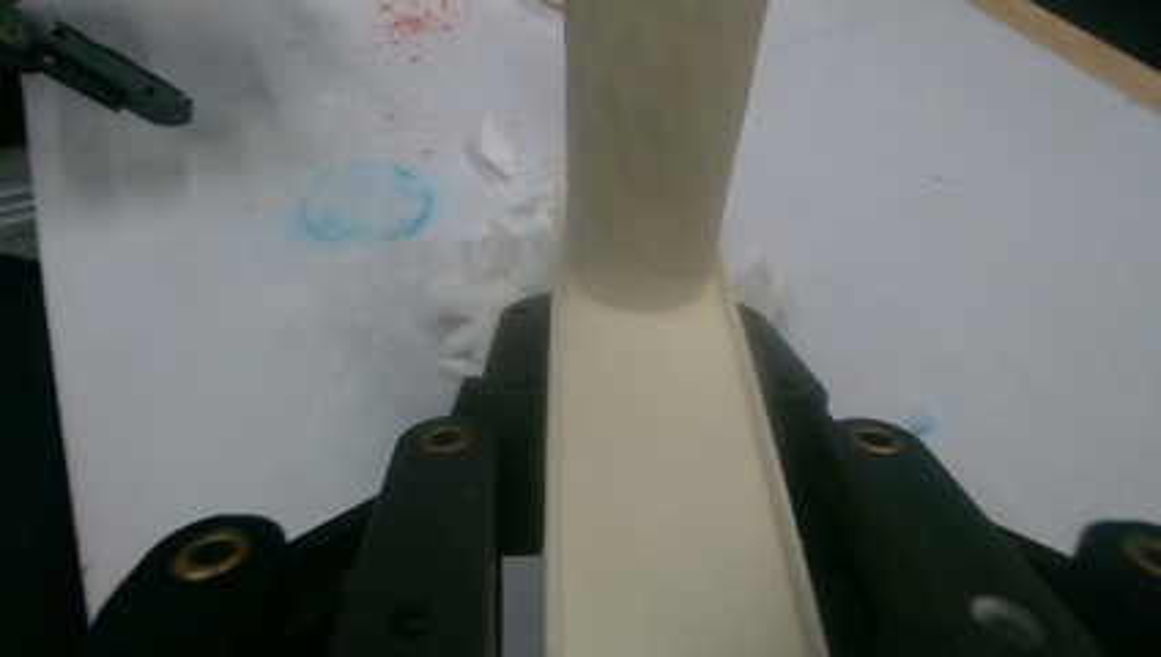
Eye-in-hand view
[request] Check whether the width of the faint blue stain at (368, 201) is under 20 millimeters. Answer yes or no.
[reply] no
